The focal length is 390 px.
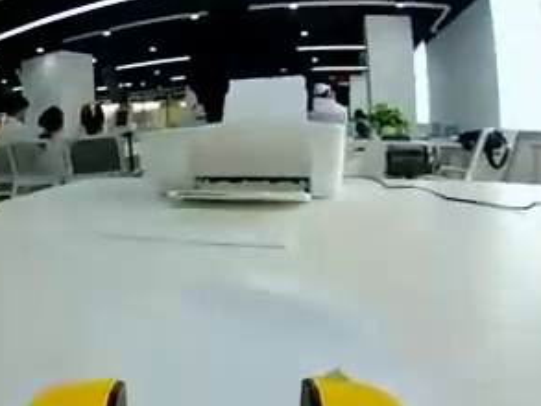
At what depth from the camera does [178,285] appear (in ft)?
1.177

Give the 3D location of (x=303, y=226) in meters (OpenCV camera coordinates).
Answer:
(0.048, 0.033, 0.561)

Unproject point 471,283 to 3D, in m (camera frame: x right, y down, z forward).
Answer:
(0.200, 0.077, 0.341)

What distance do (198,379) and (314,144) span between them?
576 mm

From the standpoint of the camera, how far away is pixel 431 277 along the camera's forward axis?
0.361 m

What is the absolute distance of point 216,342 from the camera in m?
0.257

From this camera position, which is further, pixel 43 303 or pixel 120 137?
pixel 120 137

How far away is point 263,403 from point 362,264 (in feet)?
0.778

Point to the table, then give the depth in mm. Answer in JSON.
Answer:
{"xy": [506, 310], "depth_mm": 279}

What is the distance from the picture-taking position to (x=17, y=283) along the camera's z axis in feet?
1.109

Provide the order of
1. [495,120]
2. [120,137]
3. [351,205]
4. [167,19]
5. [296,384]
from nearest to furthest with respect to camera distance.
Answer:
[296,384], [351,205], [120,137], [495,120], [167,19]

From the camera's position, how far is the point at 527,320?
0.259 m

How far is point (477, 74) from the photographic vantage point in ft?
13.664

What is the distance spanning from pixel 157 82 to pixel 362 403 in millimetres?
5752

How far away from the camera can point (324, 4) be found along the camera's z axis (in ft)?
15.600

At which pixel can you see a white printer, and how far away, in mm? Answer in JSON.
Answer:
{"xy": [257, 161], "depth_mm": 790}

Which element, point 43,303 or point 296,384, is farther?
point 43,303

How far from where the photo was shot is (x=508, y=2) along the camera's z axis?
3.100 metres

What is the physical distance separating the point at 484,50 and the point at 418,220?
4.451m
